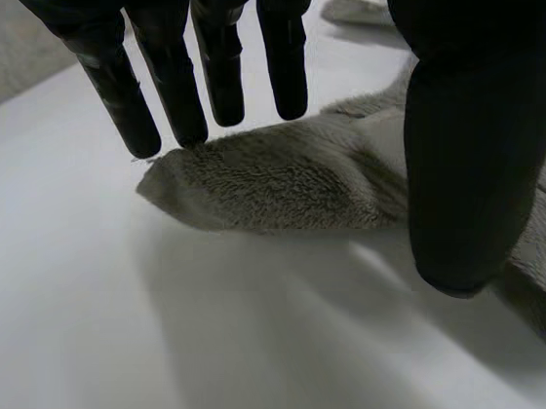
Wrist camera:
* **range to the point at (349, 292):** 17.3 cm.
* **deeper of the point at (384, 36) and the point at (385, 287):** The point at (384, 36).
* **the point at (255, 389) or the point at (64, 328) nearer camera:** The point at (255, 389).
